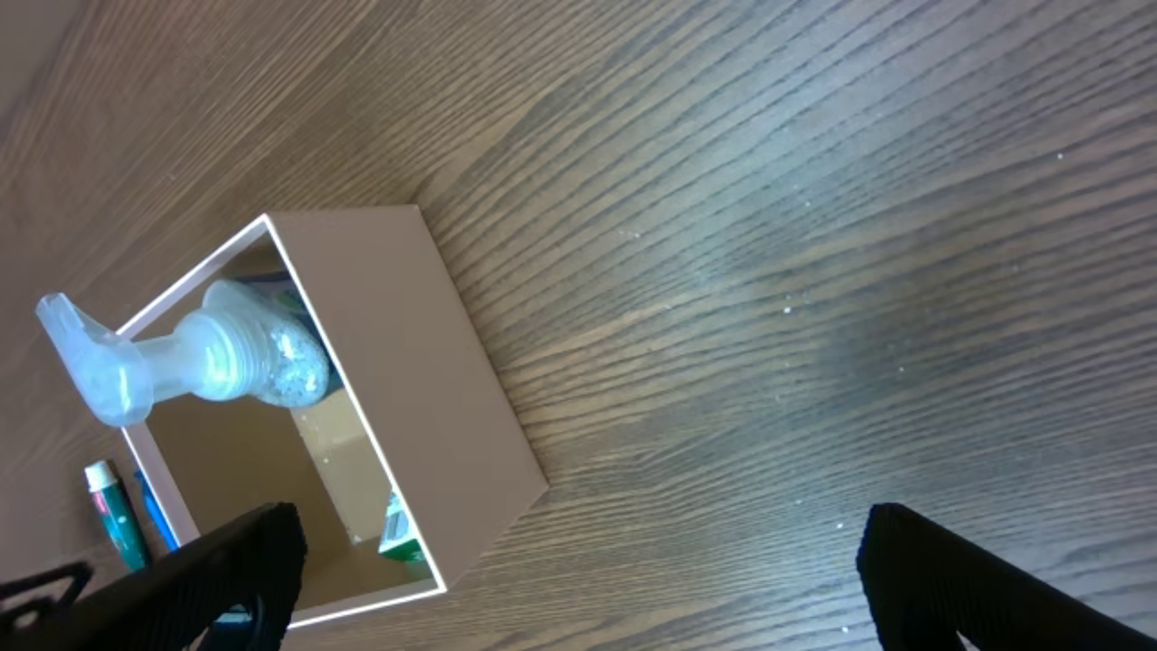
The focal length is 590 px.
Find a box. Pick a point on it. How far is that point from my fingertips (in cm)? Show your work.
Where the fingertips would meet: pixel (572, 538), depth ≈ 9.5 cm
Box: pixel (226, 454), depth ≈ 38.3 cm
Ahead = object depth - fingertip depth = 38.3 - 9.5 = 28.8 cm
Right of the fingertips ≈ -22.8 cm
Down from the fingertips ≈ 5.2 cm
Total distance = √(ahead² + right² + down²) = √(28.8² + (-22.8)² + 5.2²) = 37.1 cm
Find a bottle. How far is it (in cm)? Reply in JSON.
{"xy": [239, 351], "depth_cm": 25.5}
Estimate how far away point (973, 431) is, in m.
0.251
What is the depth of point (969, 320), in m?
0.244
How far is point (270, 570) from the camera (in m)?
0.087
